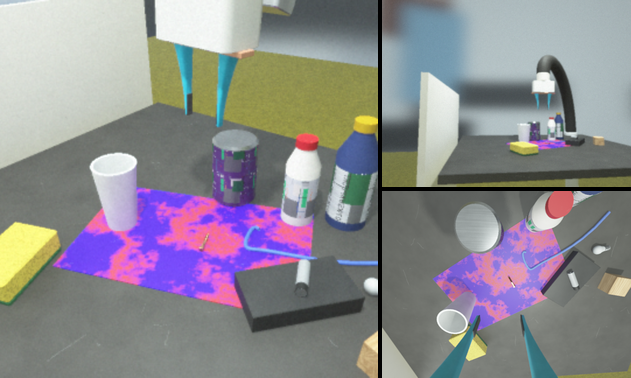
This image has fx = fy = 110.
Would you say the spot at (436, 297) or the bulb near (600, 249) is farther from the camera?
spot at (436, 297)
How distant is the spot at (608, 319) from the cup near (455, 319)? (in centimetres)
46.6
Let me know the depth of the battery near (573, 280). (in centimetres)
27.2
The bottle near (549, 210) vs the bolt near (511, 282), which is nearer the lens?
bottle
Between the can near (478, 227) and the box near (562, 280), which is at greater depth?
box
